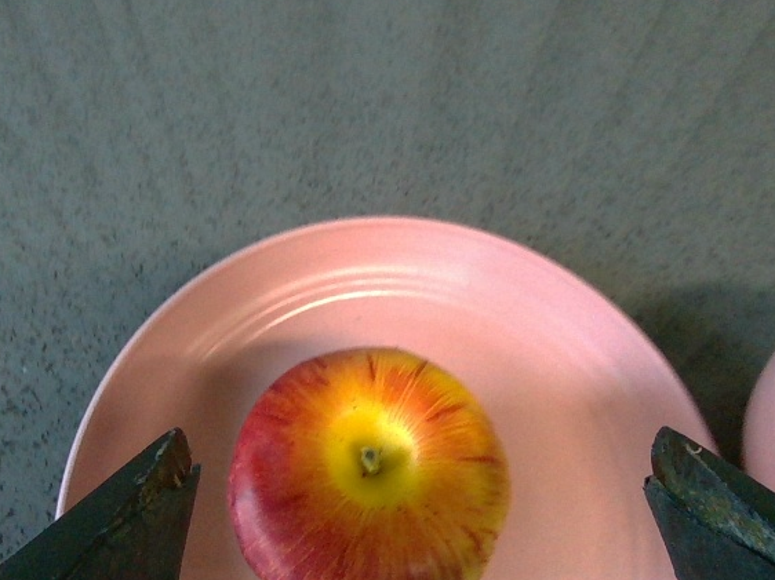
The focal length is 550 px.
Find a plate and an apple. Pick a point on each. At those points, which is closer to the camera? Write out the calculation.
Plate: pixel (542, 397), depth ≈ 20.0 cm
Apple: pixel (370, 489), depth ≈ 11.9 cm
Depths: 11.9 < 20.0
Closer: apple
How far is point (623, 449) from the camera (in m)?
0.186
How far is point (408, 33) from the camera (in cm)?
33.4
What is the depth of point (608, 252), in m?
0.251
